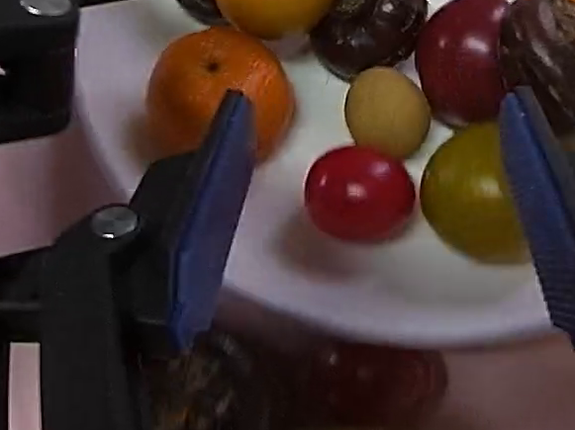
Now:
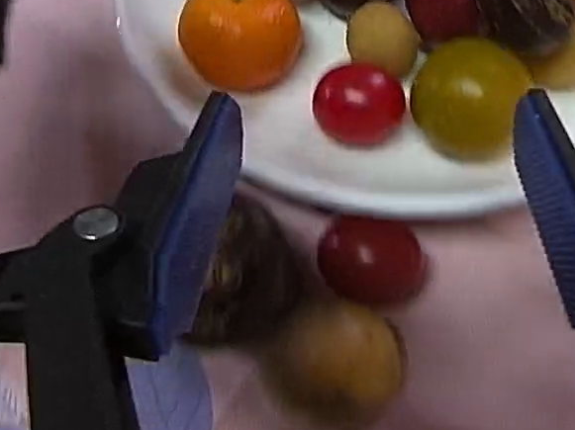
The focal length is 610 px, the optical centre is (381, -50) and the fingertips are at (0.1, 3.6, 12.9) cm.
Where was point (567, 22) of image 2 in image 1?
out of view
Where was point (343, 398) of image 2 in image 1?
out of view
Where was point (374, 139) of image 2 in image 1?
[376, 237]
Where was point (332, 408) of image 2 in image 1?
out of view
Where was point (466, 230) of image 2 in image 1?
[479, 356]
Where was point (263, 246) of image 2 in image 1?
[244, 390]
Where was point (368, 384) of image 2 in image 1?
out of view
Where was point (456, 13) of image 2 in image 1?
[476, 81]
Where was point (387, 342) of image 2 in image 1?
out of view
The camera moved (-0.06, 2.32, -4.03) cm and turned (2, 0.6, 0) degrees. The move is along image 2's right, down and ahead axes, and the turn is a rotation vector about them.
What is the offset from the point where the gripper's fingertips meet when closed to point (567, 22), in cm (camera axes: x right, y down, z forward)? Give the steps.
Match in image 1: out of view, so can't triangulate
Depth by eye ≈ 19.0 cm
Right of the camera ≈ 6.0 cm
Down from the camera ≈ 2.3 cm
From the fingertips = (right, down, depth) - fingertips = (6.0, 2.3, 19.0) - (0.1, 3.6, 12.9) = (5.9, -1.3, 6.1) cm
Between the fingers? no
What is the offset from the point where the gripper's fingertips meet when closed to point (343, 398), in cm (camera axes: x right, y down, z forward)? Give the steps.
Match in image 1: out of view, so can't triangulate
Depth by eye ≈ 13.0 cm
Right of the camera ≈ -1.0 cm
Down from the camera ≈ 12.0 cm
From the fingertips = (right, down, depth) - fingertips = (-1.0, 12.0, 13.0) - (0.1, 3.6, 12.9) = (-1.1, 8.4, 0.1) cm
Between the fingers? no
